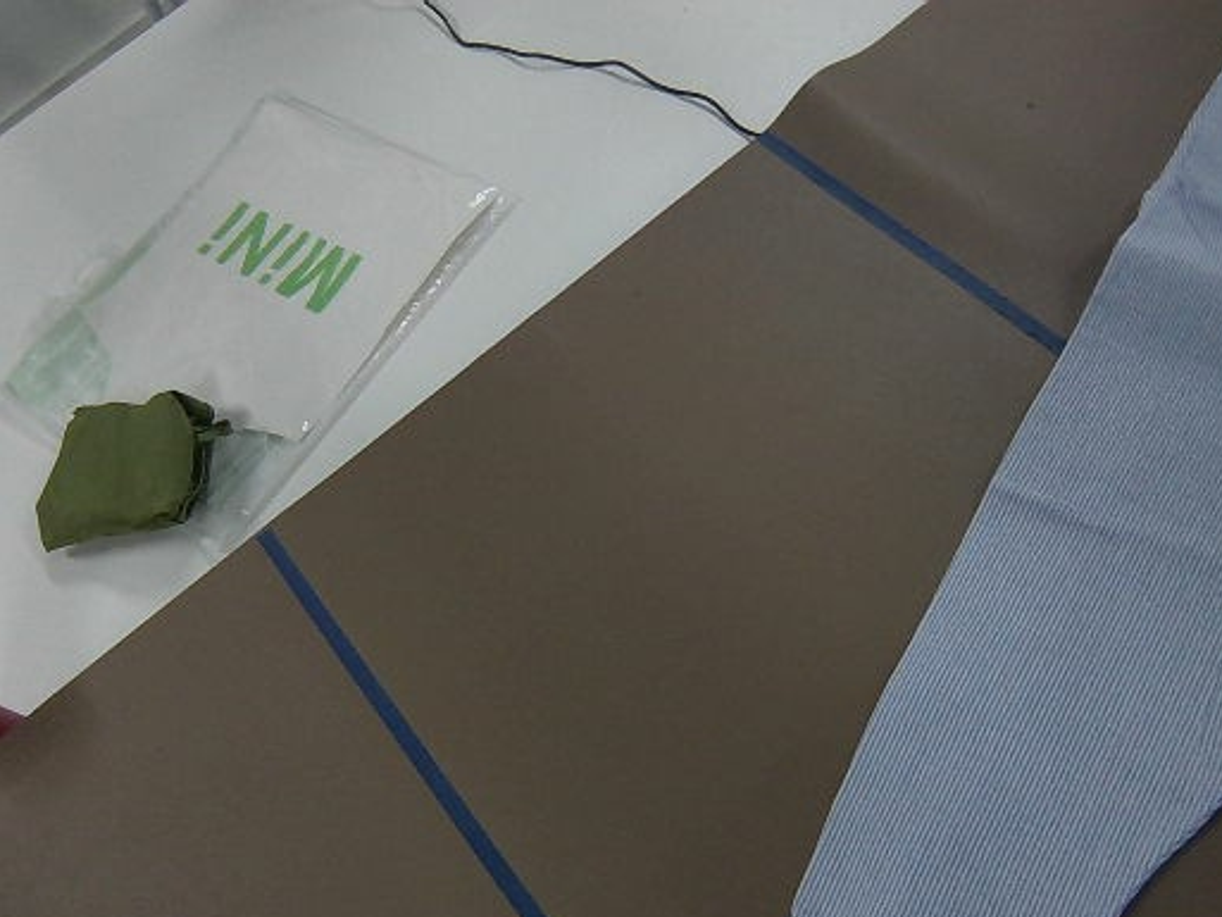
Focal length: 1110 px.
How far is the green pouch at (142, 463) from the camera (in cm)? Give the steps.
True size ≈ 12.0 cm
Opposite edges: (49, 482), (210, 450)
Size in the image = sqrt((210 - 49)^2 + (482 - 450)^2) = 164 px
Depth = focal length * true size / size in the image = 1110 * 12.0 / 164 = 81.2 cm
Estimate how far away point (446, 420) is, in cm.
66.6
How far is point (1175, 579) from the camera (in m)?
0.531
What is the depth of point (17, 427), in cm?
88.4
